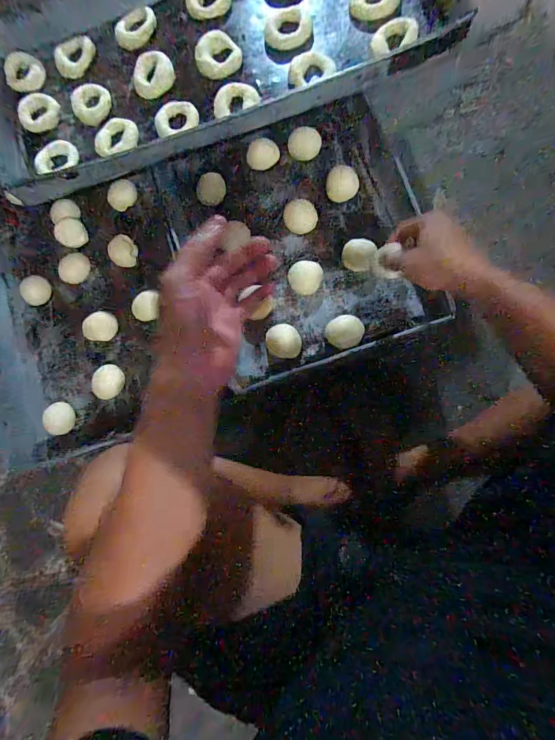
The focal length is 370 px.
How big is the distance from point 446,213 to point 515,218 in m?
0.11

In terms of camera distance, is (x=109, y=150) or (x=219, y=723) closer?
(x=219, y=723)

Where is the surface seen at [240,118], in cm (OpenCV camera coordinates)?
(-6.5, -44.1, 64.8)

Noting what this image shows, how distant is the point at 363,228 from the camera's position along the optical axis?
65.0 cm

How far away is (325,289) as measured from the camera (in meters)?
0.64

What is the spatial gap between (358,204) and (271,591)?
23.94 inches

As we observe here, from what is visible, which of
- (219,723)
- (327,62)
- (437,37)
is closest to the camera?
(219,723)

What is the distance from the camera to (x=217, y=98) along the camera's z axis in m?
0.64

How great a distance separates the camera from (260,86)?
0.64 metres

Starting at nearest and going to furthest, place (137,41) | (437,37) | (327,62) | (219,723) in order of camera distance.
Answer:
(219,723), (437,37), (327,62), (137,41)

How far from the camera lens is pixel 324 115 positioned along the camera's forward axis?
2.075 ft

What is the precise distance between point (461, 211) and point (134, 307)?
0.58 m

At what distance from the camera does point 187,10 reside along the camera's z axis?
677 mm

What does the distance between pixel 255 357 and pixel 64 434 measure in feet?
1.21

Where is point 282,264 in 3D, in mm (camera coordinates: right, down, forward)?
(8, -191, 665)

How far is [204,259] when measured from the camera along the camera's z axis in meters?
0.68

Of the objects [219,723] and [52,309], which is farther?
[52,309]

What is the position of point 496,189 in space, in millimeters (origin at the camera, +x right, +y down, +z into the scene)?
(317, -262, 535)

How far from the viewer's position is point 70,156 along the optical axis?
0.68 meters

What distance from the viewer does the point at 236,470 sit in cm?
43.3

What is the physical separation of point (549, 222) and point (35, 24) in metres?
1.00

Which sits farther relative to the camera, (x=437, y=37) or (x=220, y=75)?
(x=220, y=75)

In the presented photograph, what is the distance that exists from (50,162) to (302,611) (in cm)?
81.2
